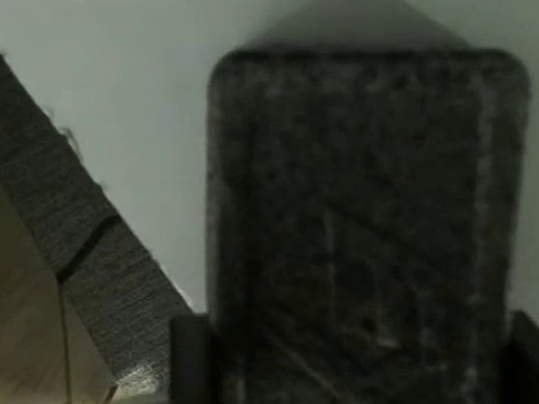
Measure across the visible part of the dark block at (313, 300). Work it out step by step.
Physical size ≈ 4.8 cm
Edges: (206, 292), (505, 317)
Size in pixels = sqrt((505 - 206)^2 + (317 - 292)^2) = 300 px
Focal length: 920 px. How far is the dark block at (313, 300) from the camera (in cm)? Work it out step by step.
Depth = focal length * physical size / size in pixels = 920 * 4.8 / 300 = 14.7 cm
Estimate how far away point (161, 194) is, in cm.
17.9
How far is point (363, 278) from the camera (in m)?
0.149
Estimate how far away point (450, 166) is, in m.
0.143
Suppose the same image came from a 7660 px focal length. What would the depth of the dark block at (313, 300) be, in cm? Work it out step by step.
Depth = focal length * physical size / size in pixels = 7660 * 4.8 / 300 = 122.6 cm
